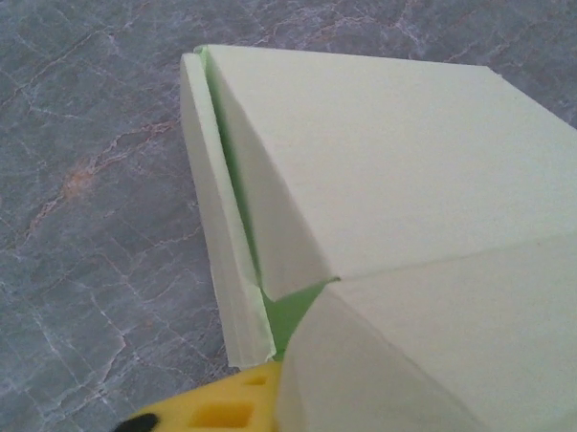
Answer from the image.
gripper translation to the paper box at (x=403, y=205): 0.9in right, 1.6in up, 0.4in forward
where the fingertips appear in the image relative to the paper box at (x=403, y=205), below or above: below
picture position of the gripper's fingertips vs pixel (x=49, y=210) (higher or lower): lower
